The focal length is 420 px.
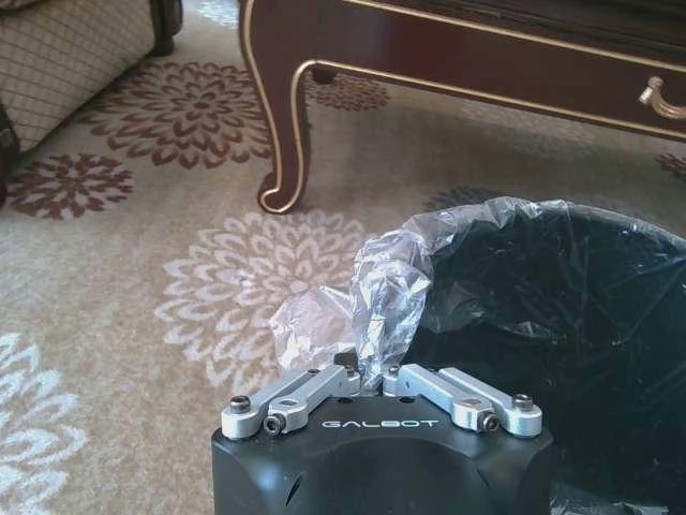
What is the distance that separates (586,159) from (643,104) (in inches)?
27.47

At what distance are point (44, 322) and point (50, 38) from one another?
575mm

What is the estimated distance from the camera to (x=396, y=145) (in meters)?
1.151

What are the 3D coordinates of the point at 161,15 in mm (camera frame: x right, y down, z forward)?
(-535, -719, 1210)

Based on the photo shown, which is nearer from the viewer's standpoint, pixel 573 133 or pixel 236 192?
pixel 236 192

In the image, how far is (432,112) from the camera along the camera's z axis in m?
1.341

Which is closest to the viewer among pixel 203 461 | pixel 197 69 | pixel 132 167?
pixel 203 461

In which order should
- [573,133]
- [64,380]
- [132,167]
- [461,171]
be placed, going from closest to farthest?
[64,380] < [132,167] < [461,171] < [573,133]

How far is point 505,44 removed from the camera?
61.1 centimetres

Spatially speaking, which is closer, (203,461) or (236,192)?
(203,461)

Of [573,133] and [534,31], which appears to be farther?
[573,133]

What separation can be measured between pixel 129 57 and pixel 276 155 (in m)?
0.657

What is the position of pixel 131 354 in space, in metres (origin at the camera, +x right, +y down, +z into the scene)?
(-0.306, 0.128, 0.598)

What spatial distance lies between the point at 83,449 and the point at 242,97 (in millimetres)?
996

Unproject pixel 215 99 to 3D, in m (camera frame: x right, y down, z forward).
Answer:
(-0.363, -0.460, 1.172)

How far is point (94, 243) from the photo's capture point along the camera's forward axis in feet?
2.414

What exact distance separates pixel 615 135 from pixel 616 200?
1.497 feet

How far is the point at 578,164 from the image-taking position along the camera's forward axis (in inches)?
49.25

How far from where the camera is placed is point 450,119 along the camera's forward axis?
132.5 centimetres

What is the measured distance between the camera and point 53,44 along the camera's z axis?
821mm

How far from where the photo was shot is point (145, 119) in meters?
1.042

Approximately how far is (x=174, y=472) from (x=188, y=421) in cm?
6.4

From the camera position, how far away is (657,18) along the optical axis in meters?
0.570
